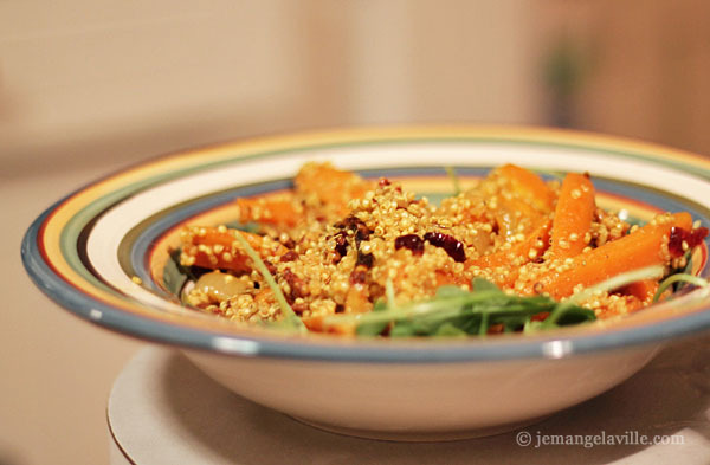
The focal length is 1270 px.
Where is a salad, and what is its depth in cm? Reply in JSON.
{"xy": [430, 257], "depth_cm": 37.6}
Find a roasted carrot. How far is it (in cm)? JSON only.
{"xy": [612, 258], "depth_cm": 40.3}
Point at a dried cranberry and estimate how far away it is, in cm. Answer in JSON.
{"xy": [447, 245], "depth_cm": 39.2}
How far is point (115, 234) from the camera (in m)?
0.42
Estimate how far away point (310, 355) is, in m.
0.31
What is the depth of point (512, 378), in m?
0.33
